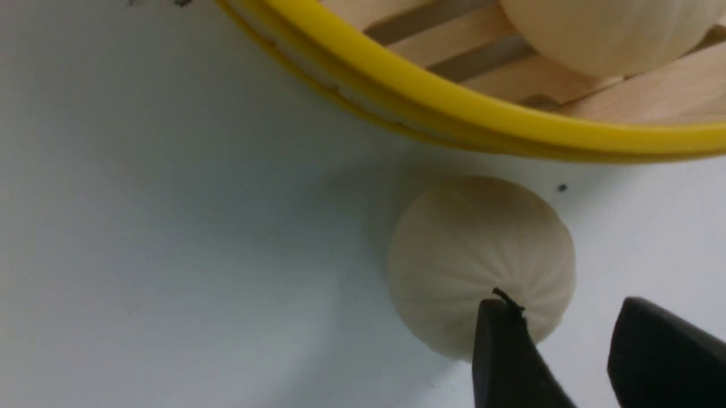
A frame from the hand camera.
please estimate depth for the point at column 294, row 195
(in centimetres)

The point at column 294, row 195 sits about 15.6 centimetres away.

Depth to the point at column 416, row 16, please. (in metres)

That's 0.137 metres.

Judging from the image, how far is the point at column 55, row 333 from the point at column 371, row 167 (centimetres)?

Just about 10.6 centimetres.

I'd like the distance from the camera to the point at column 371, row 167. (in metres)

The depth is 0.157 metres.

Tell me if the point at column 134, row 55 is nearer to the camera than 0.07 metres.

no

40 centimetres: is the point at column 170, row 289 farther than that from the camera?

no

